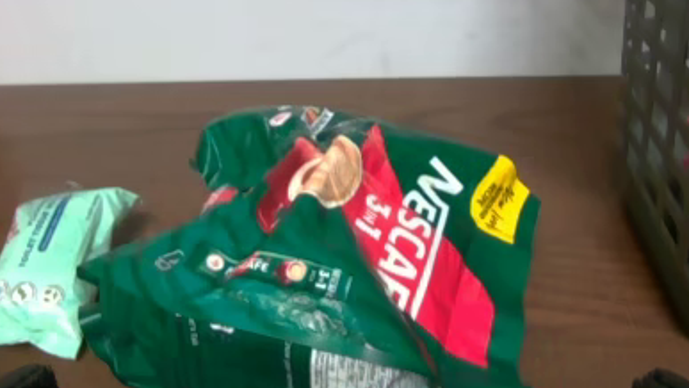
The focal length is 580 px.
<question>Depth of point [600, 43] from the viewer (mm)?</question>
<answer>The depth is 574mm.</answer>
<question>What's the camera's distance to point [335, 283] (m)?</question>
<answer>Close to 0.241m.</answer>
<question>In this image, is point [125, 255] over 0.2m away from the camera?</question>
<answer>Yes.</answer>
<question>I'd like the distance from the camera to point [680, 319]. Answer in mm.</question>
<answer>Its depth is about 315mm.</answer>
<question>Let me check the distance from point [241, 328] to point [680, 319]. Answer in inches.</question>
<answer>About 9.5in apart.</answer>
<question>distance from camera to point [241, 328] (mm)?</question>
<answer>That's 236mm.</answer>
